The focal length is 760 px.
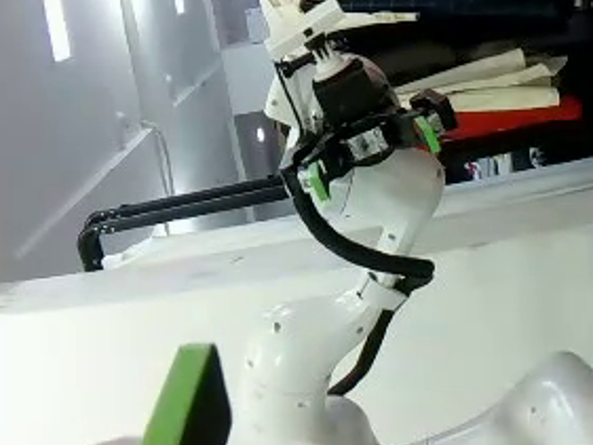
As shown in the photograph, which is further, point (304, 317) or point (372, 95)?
point (304, 317)

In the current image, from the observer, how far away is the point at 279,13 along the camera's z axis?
202.2cm

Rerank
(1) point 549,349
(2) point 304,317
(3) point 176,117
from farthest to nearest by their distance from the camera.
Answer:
(3) point 176,117 > (1) point 549,349 > (2) point 304,317

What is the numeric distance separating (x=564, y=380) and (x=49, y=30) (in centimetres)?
284.5

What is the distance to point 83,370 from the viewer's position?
2.197 metres

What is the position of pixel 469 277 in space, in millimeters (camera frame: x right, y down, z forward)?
(470, 155, 2061)

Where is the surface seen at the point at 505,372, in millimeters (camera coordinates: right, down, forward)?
(600, 450, 2166)

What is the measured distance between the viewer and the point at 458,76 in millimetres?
1976

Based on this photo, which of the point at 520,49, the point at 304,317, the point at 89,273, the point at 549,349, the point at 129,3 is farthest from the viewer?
the point at 129,3

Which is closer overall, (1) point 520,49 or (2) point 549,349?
(1) point 520,49

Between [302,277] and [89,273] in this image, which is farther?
[89,273]

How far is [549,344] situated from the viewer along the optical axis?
2123mm

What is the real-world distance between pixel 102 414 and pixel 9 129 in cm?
113.3

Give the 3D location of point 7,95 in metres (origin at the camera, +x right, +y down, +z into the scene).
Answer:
(-1.102, -0.446, 2.735)

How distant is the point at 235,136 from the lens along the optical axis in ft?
20.828

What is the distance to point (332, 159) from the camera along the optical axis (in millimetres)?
663

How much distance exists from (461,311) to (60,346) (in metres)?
1.163

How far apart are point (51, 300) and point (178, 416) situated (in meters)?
2.206

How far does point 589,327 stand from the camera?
2086 mm

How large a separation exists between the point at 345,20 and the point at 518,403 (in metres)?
1.219

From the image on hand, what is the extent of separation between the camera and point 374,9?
1.860m

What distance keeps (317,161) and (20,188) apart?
233.6cm

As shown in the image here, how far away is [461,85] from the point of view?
1.984 meters
